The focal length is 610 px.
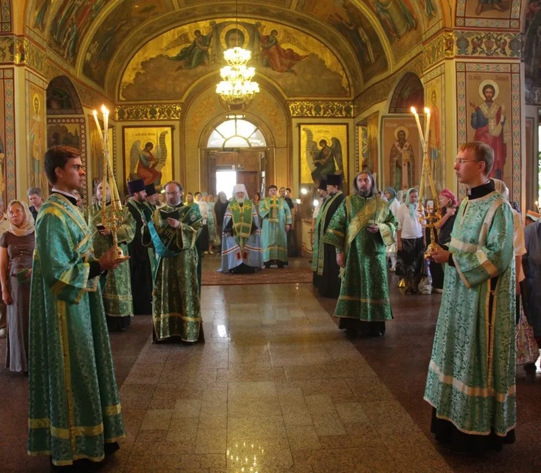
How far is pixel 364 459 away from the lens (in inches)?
147

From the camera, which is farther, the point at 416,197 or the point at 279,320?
the point at 416,197

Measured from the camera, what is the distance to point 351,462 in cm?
371

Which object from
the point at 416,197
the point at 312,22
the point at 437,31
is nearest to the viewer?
the point at 416,197

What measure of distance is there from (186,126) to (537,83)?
36.3 ft

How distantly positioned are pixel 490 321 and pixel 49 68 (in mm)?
12512

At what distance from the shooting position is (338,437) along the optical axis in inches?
161

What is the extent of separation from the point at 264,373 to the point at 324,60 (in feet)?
53.5

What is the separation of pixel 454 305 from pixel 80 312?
2204mm

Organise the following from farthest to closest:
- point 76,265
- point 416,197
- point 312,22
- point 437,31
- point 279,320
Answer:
point 312,22 → point 437,31 → point 416,197 → point 279,320 → point 76,265

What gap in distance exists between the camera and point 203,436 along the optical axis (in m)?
4.13

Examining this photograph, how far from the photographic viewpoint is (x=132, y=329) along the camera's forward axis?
770cm

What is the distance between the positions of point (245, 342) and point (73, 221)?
3.74m

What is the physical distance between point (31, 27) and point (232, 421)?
10.6 metres

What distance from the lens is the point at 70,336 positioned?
3352 mm

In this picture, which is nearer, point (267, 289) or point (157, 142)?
point (267, 289)

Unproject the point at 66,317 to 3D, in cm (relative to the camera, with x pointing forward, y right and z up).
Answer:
(334, -112, -45)

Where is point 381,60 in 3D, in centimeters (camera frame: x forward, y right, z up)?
(1694, 310, 491)

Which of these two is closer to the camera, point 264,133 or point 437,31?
point 437,31

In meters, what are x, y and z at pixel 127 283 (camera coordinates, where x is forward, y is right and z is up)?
(7.72, -1.82, -0.60)

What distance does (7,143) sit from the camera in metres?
11.6

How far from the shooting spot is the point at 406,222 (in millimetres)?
9969

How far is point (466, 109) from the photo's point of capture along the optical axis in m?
12.1
